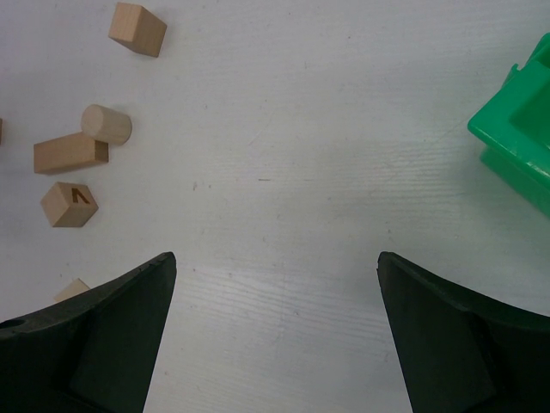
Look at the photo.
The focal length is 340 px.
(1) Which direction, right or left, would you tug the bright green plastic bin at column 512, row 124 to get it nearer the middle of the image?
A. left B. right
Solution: A
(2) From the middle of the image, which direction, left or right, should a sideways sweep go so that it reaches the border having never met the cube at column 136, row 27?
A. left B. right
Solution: B
